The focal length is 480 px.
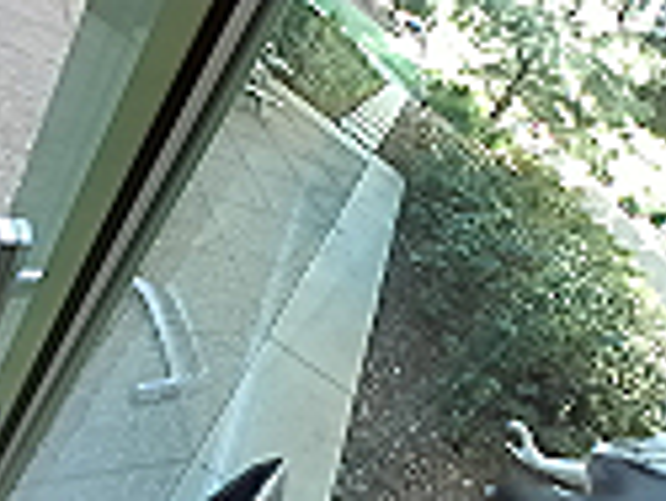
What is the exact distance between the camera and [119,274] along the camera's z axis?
18.74 inches

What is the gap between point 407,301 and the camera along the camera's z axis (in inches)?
19.71

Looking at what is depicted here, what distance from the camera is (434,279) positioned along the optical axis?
468 millimetres

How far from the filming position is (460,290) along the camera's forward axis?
46.3 centimetres

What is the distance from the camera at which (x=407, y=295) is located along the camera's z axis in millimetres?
496

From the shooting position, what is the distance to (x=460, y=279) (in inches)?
18.02

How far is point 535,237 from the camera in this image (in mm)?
414
